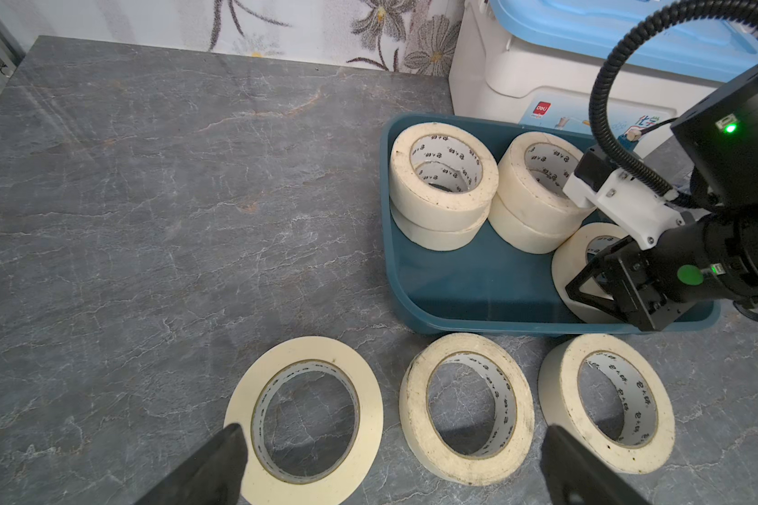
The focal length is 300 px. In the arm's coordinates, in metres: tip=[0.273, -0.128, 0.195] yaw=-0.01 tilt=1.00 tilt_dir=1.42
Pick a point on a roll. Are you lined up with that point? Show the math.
Roll: at (284, 494)
Spot straight below the gripper: (348, 449)
Error right in the image ≈ -0.042 m
Error up in the image ≈ -0.025 m
Image right, in the arm's axes = (cos(yaw), sin(yaw)) = (cos(-0.01), sin(-0.01)) = (1.000, -0.010)
Image up, in the arm's axes = (-sin(yaw), cos(yaw)) = (0.010, 1.000)
Move = error right × image right + error up × image up = -0.042 × (1.000, -0.010) + (-0.025) × (0.010, 1.000) = (-0.042, -0.025) m
New position = tip + move = (0.273, -0.128) + (-0.042, -0.025) = (0.231, -0.153) m
Distance to move = √((-0.042)² + (-0.025)²) = 0.049 m
Lined up (within 0.02 m)? 0.049 ≥ 0.02, so no
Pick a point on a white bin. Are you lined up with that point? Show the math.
White bin: at (523, 72)
Spot straight below the gripper: (348, 449)
Error right in the image ≈ 0.157 m
Error up in the image ≈ 0.328 m
Image right, in the arm's axes = (cos(yaw), sin(yaw)) = (cos(-0.01), sin(-0.01)) = (1.000, -0.010)
Image up, in the arm's axes = (-sin(yaw), cos(yaw)) = (0.010, 1.000)
Move = error right × image right + error up × image up = 0.157 × (1.000, -0.010) + 0.328 × (0.010, 1.000) = (0.160, 0.326) m
New position = tip + move = (0.273, -0.128) + (0.160, 0.326) = (0.433, 0.198) m
Distance to move = √(0.160² + 0.326²) = 0.363 m
Lined up (within 0.02 m)? 0.363 ≥ 0.02, so no
